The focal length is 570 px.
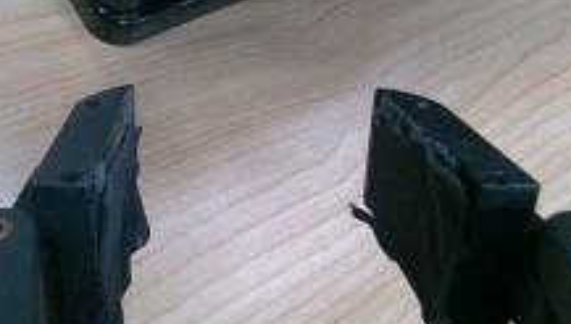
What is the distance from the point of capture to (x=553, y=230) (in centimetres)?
7.7

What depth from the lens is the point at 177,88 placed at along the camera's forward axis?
0.643ft

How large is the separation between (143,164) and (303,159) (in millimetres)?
59

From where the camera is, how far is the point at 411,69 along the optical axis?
249 mm

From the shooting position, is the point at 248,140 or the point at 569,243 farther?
the point at 248,140

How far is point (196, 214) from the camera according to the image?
7.18 inches

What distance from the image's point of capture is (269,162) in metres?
0.202

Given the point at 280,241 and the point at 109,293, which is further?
the point at 280,241

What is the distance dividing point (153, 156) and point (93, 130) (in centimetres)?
9.8

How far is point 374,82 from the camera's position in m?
0.237

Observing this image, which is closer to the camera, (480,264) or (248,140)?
(480,264)

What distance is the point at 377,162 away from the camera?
0.356 ft

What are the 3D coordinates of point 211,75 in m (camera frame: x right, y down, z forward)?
(-0.027, -0.032, 0.204)

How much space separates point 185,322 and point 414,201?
0.325ft

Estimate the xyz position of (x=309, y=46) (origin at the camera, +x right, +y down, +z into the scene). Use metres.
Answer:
(0.009, -0.046, 0.229)

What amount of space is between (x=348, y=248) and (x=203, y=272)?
53 millimetres

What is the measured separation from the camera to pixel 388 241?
0.104 meters

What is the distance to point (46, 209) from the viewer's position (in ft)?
0.235

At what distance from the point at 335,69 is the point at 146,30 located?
0.078 meters

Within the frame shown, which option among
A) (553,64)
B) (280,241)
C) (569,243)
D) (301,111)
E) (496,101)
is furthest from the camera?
(553,64)

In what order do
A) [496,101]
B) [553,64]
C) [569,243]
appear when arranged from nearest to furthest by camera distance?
[569,243] < [496,101] < [553,64]

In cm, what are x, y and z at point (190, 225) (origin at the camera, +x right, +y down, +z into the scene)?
(-3.0, 2.0, 18.0)
